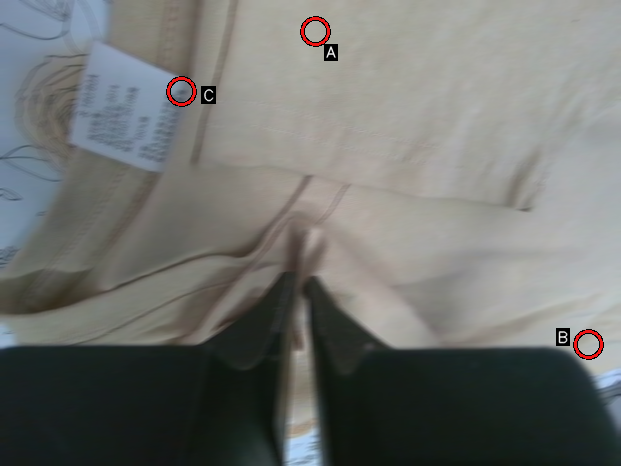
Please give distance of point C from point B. Roughly 480 millimeters
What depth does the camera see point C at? Roughly 115 millimeters
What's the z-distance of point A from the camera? Roughly 121 millimeters
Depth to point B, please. Roughly 407 millimeters
